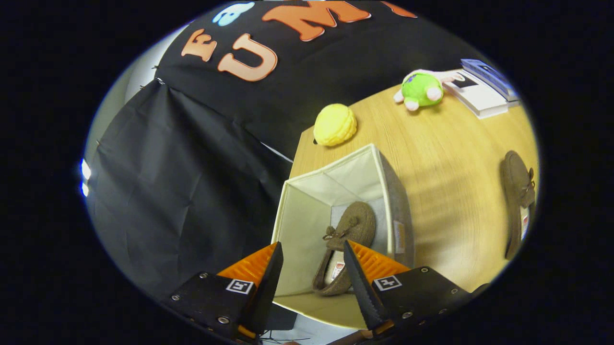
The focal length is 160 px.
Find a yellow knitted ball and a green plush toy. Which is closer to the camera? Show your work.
Yellow knitted ball: pixel (335, 124), depth ≈ 42.7 cm
Green plush toy: pixel (421, 89), depth ≈ 24.2 cm
Comparison: 24.2 < 42.7
Answer: green plush toy
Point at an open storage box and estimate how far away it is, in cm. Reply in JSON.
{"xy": [307, 225], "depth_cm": 28.4}
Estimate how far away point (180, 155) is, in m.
0.593
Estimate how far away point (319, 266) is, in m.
0.274
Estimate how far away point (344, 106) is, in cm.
44.3
